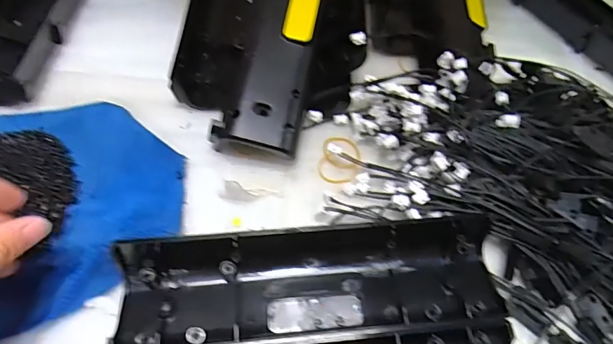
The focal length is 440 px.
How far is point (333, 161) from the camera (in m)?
0.352
